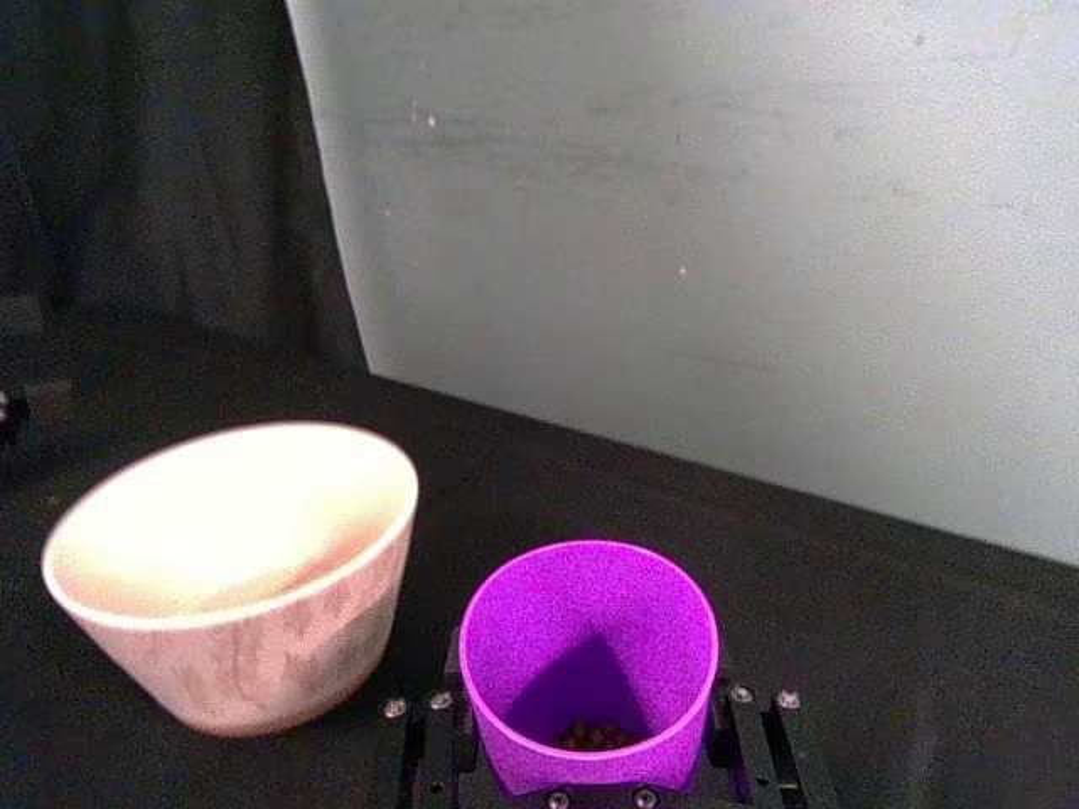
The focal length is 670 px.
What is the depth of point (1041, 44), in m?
0.487
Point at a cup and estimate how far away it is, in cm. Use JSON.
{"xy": [590, 648], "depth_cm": 16.3}
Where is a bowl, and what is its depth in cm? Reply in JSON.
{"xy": [255, 641], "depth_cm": 21.3}
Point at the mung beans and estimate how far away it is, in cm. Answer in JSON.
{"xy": [590, 735], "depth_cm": 16.5}
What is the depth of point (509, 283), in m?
0.819
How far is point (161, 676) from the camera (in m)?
0.217
